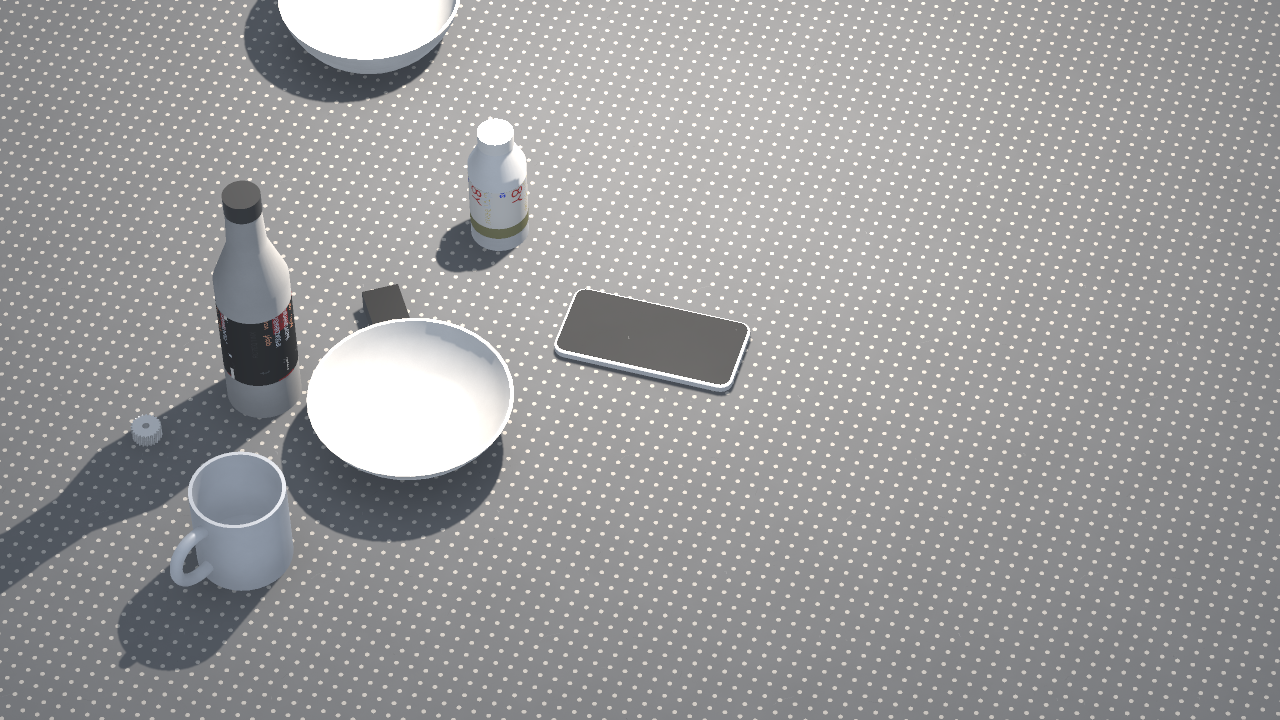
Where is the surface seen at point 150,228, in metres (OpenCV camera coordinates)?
(-0.410, -0.110, 3.372)

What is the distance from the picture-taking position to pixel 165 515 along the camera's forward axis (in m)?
3.17

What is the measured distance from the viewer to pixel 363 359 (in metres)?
3.25

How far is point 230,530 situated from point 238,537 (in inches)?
0.40

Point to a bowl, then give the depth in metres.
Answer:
(410, 398), 3.244 metres

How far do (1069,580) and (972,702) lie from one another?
14.1cm

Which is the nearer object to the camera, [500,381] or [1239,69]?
[500,381]

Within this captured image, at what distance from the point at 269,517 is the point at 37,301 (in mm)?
368

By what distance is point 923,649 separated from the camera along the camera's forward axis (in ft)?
10.11

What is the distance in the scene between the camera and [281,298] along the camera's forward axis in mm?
3145

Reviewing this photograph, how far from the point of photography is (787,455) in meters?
3.21

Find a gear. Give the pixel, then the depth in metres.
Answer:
(146, 430), 3.214 metres

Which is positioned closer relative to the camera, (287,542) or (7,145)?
(287,542)

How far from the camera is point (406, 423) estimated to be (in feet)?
10.59

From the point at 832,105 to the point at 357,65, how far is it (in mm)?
408

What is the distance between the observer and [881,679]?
3.06 m

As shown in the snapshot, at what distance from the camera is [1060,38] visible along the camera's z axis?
3.51 m

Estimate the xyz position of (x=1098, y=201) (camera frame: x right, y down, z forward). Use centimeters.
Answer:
(38.5, -13.3, 338.4)

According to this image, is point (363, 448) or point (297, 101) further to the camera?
point (297, 101)
